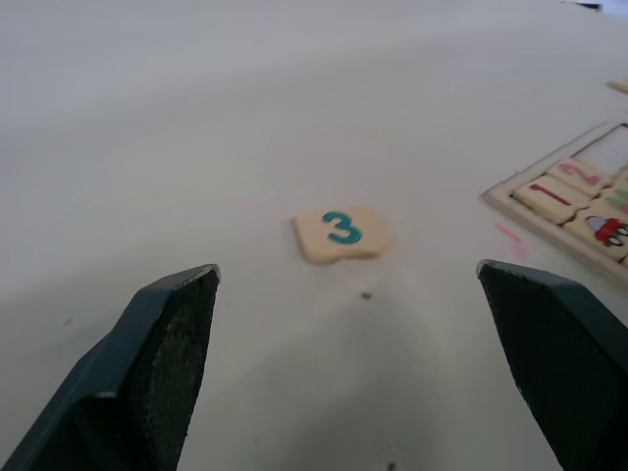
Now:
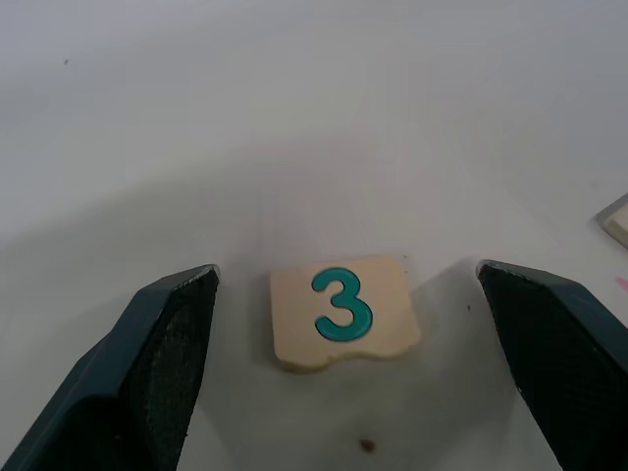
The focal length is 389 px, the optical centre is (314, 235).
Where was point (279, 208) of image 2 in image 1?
[292, 184]
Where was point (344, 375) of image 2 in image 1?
[349, 261]
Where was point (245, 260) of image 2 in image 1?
[277, 208]
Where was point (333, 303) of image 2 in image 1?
[337, 227]
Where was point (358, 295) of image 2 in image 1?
[351, 223]
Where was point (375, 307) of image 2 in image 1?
[362, 228]
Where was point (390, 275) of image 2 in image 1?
[367, 215]
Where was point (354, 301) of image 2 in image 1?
[349, 226]
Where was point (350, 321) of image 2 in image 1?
[349, 235]
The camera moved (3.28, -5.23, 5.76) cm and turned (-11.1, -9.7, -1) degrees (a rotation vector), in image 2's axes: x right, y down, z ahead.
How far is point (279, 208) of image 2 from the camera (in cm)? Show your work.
In image 1: (292, 184)
Lens distortion: small
Without the rotation = (292, 184) rotated by (11.1, 9.7, 1) degrees = (360, 104)
Disparity in y = 104 - 208 = -104 px
Pixels from centre = 104 - 235 = -131 px
Depth = (focal length × move down - pixels from centre × move ahead) / disparity = (389 × (-5.23) - (-131) × 5.76) / (-104) = (-2034.47 - (-754.56)) / (-104) = -1279.91 / (-104) = 12.3 cm
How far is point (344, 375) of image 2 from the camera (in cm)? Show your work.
In image 1: (349, 261)
Lens distortion: small
Without the rotation = (349, 261) rotated by (11.1, 9.7, 1) degrees = (418, 186)
Disparity in y = 186 - 375 = -189 px
Pixels from centre = 186 - 235 = -49 px
Depth = (focal length × move down - pixels from centre × move ahead) / disparity = (389 × (-5.23) - (-49) × 5.76) / (-189) = (-2034.47 - (-282.24)) / (-189) = -1752.23 / (-189) = 9.3 cm
